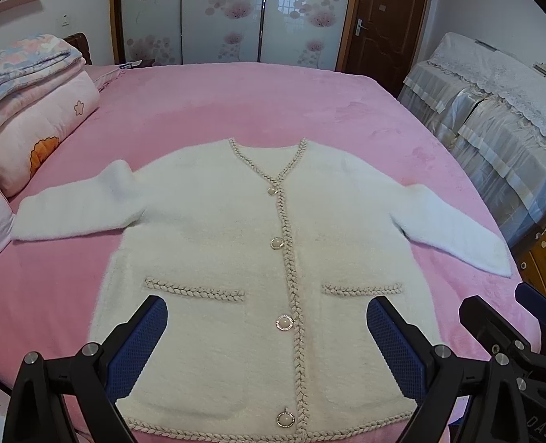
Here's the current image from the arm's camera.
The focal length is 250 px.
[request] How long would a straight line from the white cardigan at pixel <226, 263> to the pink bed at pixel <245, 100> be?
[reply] Roughly 713 millimetres.
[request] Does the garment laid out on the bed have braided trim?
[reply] Yes, it does.
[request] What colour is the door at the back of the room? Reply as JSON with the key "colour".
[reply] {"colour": "brown"}
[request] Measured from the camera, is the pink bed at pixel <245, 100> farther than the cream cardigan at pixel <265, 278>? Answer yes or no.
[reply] yes
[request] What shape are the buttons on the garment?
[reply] Round
